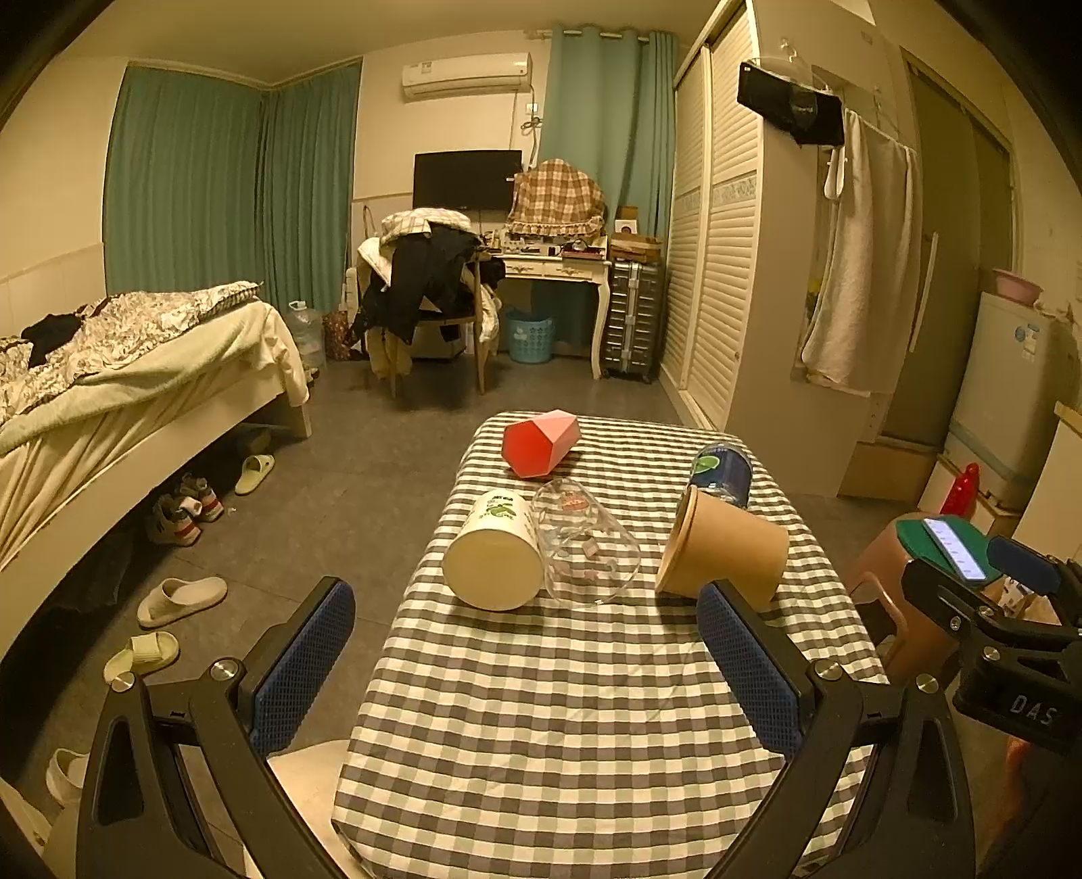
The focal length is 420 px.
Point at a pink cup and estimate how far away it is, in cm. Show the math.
Position in the image: (542, 443)
Edges: (533, 416), (551, 472)
Apparent size = √((551 - 533)² + (472 - 416)²) = 59 px
Physical size ≈ 6.1 cm
Distance = focal length × physical size / apparent size = 420 × 6.1 / 59 = 43.4 cm
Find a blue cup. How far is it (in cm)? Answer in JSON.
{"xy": [722, 467], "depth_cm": 36.2}
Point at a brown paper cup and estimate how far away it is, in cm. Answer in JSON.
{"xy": [724, 552], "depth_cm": 26.1}
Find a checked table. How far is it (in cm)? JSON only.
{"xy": [575, 710], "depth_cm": 22.0}
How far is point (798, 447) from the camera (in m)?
1.28
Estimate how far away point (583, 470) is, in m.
0.48
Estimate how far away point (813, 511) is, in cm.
126.8
